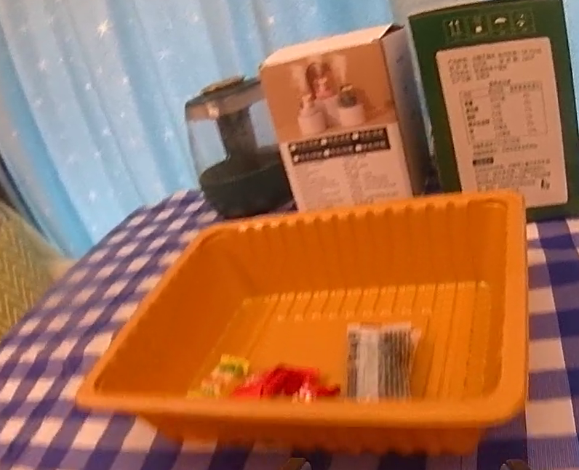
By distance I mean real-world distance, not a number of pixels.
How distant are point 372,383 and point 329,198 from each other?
1.055 ft

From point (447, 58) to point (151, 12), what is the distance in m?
0.76

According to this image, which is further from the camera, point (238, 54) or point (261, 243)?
point (238, 54)

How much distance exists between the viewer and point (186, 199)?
0.85m

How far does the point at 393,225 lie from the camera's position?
0.41m

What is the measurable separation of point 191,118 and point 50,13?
797 mm

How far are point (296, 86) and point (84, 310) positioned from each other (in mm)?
339

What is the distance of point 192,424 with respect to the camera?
324mm

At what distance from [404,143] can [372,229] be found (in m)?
0.17

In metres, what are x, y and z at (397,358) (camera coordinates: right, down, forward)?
(0.066, 0.076, 0.324)

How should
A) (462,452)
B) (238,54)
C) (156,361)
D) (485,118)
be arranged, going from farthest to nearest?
(238,54) > (485,118) > (156,361) > (462,452)

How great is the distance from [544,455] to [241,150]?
1.670 ft

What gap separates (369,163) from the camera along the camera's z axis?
1.862ft

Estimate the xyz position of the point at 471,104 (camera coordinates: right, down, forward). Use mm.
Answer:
(146, -113, 430)

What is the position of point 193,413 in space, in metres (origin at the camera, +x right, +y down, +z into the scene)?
(-0.054, 0.093, 0.280)

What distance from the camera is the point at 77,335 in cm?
54.9

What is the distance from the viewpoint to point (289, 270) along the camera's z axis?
0.46 metres

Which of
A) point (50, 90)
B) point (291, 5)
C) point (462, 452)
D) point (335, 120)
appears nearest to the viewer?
point (462, 452)

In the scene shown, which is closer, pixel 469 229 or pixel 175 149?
pixel 469 229

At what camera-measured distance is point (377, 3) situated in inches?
32.79

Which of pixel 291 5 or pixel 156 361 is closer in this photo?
pixel 156 361

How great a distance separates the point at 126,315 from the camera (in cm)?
54.5

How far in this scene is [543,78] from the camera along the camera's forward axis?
0.41 meters
